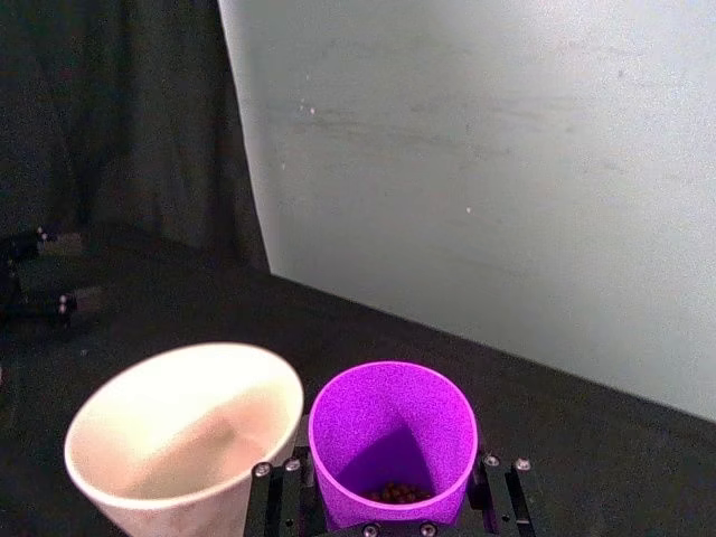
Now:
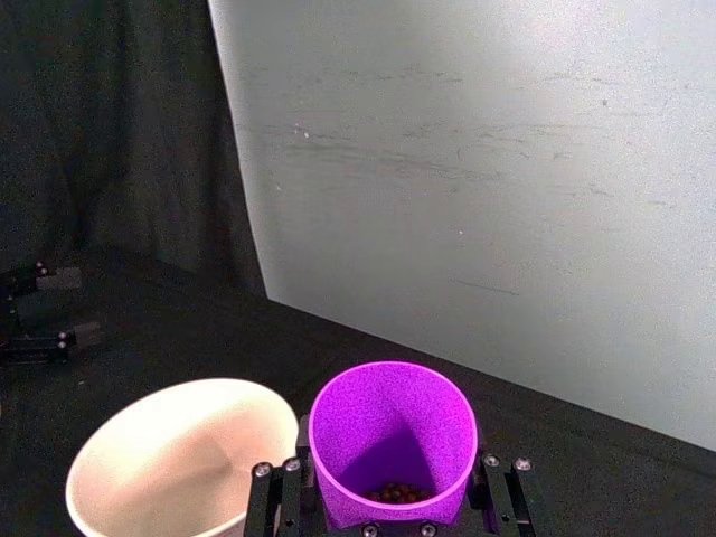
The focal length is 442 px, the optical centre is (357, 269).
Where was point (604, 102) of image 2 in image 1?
[620, 73]
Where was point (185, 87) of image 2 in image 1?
[189, 61]
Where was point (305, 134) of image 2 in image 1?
[312, 110]
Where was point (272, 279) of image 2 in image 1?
[276, 255]
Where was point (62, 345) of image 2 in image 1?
[62, 309]
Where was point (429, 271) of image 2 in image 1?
[435, 250]
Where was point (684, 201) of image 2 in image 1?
[701, 176]
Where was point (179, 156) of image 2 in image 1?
[183, 132]
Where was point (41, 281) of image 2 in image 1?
[42, 245]
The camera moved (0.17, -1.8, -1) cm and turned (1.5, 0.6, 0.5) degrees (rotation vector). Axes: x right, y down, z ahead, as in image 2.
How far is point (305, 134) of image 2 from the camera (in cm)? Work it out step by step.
In image 1: (312, 110)
Lens distortion: small
Without the rotation = (312, 110) rotated by (-1.5, -0.6, -0.5) degrees = (306, 123)
Shift in y = 123 − 134 = -11 px
Pixels from centre = 123 − 269 = -146 px
Depth = (focal length × move down − pixels from centre × move ahead) ÷ shift = (442 × (-1.8) − (-146) × (-1)) ÷ (-11) = (-795.6 − 146) ÷ (-11) = -941.6 ÷ (-11) = 85.6 cm
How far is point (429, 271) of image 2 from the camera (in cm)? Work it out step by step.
In image 1: (435, 250)
Lens distortion: small
Without the rotation = (435, 250) rotated by (-1.5, -0.6, -0.5) degrees = (430, 261)
Shift in y = 261 − 271 = -10 px
Pixels from centre = 261 − 269 = -8 px
Depth = (focal length × move down − pixels from centre × move ahead) ÷ shift = (442 × (-1.8) − (-8) × (-1)) ÷ (-10) = (-795.6 − 8) ÷ (-10) = -803.6 ÷ (-10) = 80.4 cm
